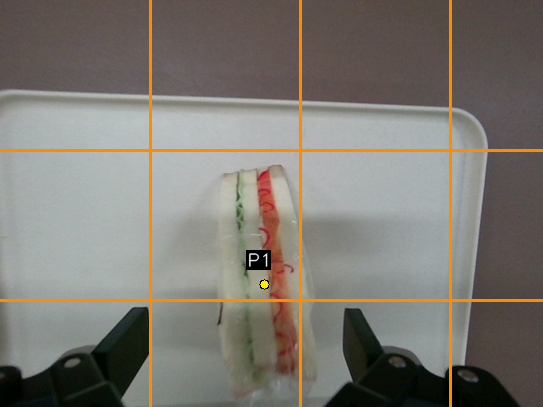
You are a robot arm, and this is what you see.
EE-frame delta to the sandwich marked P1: right by 0.3in, up by 0.3in and forward by 0.7in
